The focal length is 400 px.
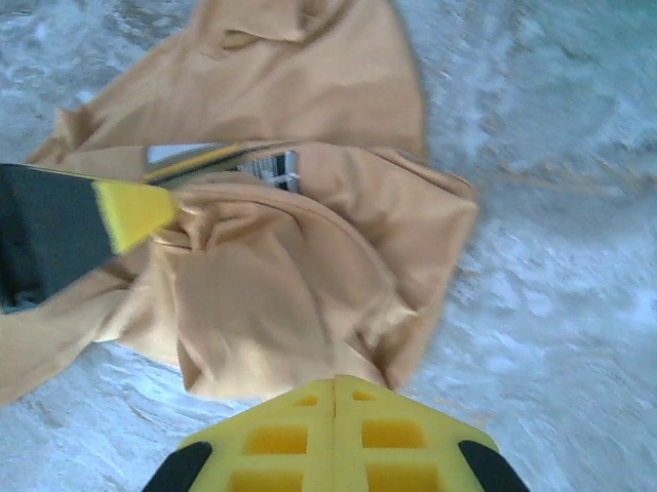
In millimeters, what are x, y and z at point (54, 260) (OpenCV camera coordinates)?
(-122, 6, 176)

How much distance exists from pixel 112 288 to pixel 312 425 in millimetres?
272

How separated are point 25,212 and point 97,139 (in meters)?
0.189

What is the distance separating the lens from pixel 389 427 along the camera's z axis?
0.069m

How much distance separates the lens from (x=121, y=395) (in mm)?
303

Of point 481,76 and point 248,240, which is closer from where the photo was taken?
point 248,240

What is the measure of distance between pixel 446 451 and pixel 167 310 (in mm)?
193

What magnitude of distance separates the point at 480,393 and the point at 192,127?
0.856 feet

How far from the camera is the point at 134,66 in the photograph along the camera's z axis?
0.335 metres

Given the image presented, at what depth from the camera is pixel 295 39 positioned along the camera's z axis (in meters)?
0.259

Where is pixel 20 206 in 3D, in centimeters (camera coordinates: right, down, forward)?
(-13.3, -1.7, 17.0)

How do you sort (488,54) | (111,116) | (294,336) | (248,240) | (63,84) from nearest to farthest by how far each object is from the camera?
(294,336) → (248,240) → (488,54) → (111,116) → (63,84)

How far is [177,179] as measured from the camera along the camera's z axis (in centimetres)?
27.9

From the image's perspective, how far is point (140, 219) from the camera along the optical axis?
0.632 ft

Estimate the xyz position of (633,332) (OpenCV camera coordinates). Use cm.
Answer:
(14.7, 4.2, 19.1)

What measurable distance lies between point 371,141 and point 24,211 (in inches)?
7.14

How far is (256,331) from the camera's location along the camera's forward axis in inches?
7.16

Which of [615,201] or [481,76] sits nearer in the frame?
[615,201]

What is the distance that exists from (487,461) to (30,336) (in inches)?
14.08

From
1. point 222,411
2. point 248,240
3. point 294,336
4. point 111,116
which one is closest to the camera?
point 294,336

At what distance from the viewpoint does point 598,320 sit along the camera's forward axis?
0.197 metres

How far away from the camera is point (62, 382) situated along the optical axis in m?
0.328

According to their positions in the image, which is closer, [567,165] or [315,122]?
[567,165]
